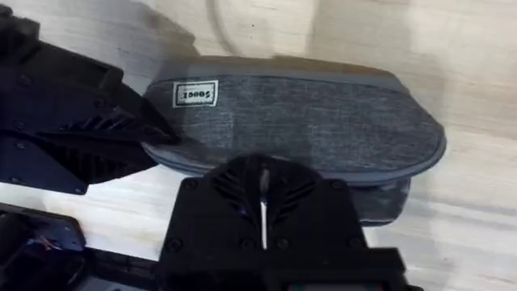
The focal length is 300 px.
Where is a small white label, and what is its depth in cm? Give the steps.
Position in the image: (195, 93)
Edges: (172, 94), (217, 93)
Size in pixels = sqrt((217 - 172)**2 + (94 - 93)**2) = 45 px
True size ~ 3.6 cm
Depth = focal length * true size / size in pixels = 300 * 3.6 / 45 = 24.0 cm
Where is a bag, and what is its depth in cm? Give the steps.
Position in the image: (338, 120)
Edges: (153, 83), (432, 165)
Size in pixels = sqrt((432 - 153)**2 + (165 - 83)**2) = 291 px
True size ~ 21.7 cm
Depth = focal length * true size / size in pixels = 300 * 21.7 / 291 = 22.4 cm
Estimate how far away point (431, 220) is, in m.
0.328
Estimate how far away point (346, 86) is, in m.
0.218
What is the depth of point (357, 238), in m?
0.115
